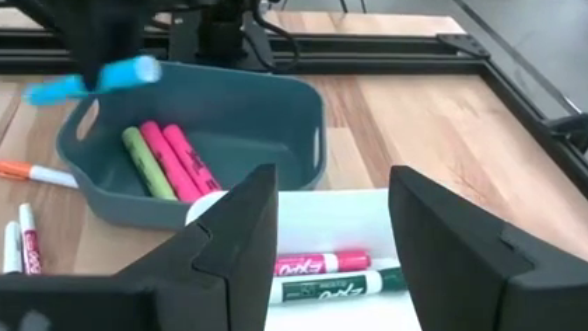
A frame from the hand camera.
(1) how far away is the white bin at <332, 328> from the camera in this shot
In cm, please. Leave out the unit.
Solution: 32.4
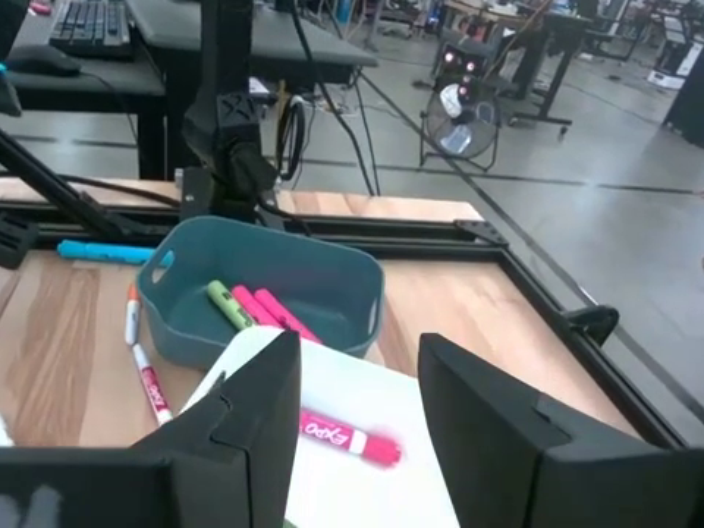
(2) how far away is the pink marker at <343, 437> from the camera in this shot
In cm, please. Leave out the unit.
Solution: 36.9
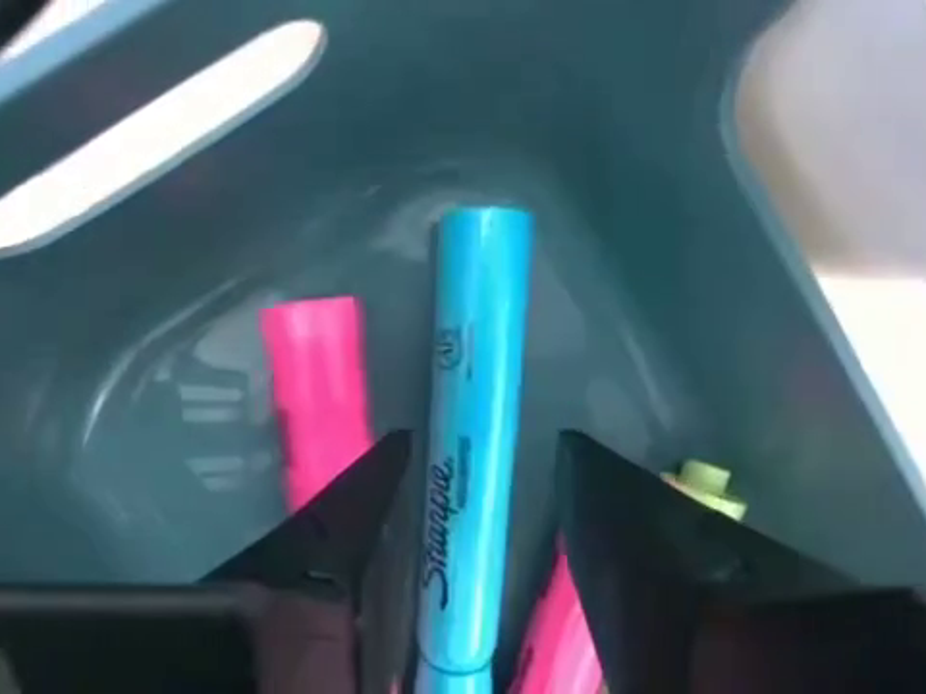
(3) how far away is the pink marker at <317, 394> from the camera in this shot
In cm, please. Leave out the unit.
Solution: 12.7
